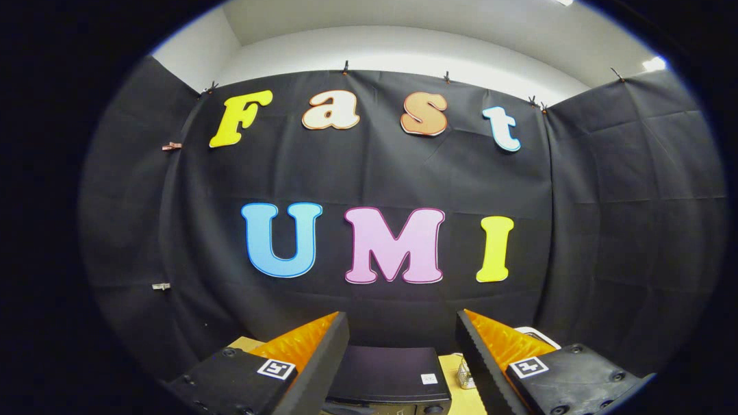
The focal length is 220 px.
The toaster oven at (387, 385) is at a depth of 11.6 inches.
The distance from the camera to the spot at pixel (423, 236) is 30.5 inches.
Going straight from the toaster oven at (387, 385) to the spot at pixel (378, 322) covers 17.2 inches.
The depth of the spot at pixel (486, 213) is 31.0 inches.
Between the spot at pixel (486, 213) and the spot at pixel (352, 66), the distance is 41.5 inches.
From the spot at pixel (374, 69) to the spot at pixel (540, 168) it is 39.5 inches.
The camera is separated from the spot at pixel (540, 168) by 32.6 inches.
